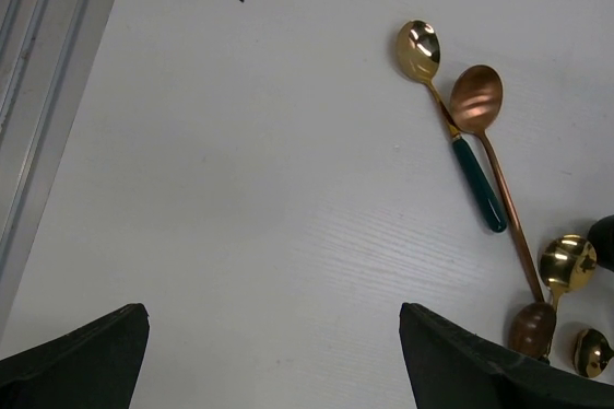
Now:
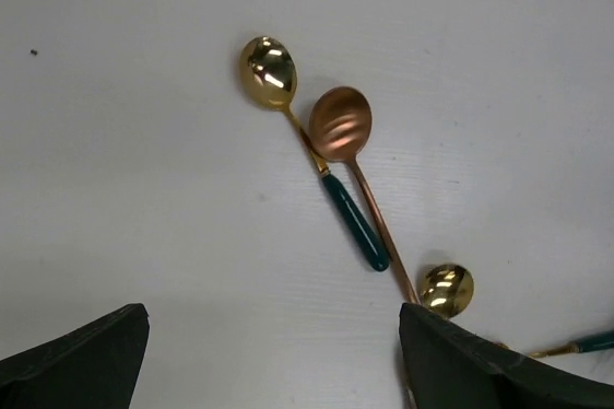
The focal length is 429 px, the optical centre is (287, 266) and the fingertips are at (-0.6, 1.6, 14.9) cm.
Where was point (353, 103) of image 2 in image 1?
[492, 79]
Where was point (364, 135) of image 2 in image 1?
[495, 109]
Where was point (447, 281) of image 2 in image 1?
[564, 253]
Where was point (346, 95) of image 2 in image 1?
[488, 71]
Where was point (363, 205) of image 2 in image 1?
[489, 173]
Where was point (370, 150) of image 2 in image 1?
[497, 130]
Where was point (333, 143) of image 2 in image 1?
[470, 111]
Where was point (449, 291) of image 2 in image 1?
[567, 262]
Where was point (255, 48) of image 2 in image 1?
[409, 26]
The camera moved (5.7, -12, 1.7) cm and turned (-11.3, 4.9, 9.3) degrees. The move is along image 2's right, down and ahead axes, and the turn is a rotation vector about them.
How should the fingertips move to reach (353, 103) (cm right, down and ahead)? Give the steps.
In image 1: (492, 79)
Lens distortion: small
Corrected for the turn = (492, 79) rotated by (11.3, -4.9, -9.3) degrees = (428, -55)
Parallax in y = -55 - 103 = -158 px
Pixels from centre = -55 - 266 = -321 px
Depth = (focal length * move down - pixels from centre * move ahead) / parallax = (429 * (-12) - (-321) * 1.7) / (-158) = (-5148 - (-545.7)) / (-158) = -4602.3 / (-158) = 29.1 cm
Right of the camera = (x - centre x) * depth / focal length = (353 - 287) * 29.1 / 429 = 4.5 cm
Down from the camera = (y - centre y) * depth / focal length = (103 - 266) * 29.1 / 429 = -11.1 cm
Offset = (right, down, depth) - fingertips = (4.5, -11.1, 29.1) - (-0.6, 1.6, 14.9) = (5.1, -12.7, 14.2) cm
Is that point where the fingertips would close? no
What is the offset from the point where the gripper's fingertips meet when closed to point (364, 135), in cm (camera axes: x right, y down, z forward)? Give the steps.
In image 1: (495, 109)
Lens distortion: small
Corrected for the turn = (495, 109) rotated by (11.3, -4.9, -9.3) degrees = (434, -20)
Parallax in y = -20 - 135 = -155 px
Pixels from centre = -20 - 266 = -286 px
Depth = (focal length * move down - pixels from centre * move ahead) / parallax = (429 * (-12) - (-286) * 1.7) / (-155) = (-5148 - (-486.2)) / (-155) = -4661.8 / (-155) = 30.1 cm
Right of the camera = (x - centre x) * depth / focal length = (364 - 287) * 30.1 / 429 = 5.4 cm
Down from the camera = (y - centre y) * depth / focal length = (135 - 266) * 30.1 / 429 = -9.2 cm
Offset = (right, down, depth) - fingertips = (5.4, -9.2, 30.1) - (-0.6, 1.6, 14.9) = (6.0, -10.8, 15.2) cm
Is that point where the fingertips would close? no
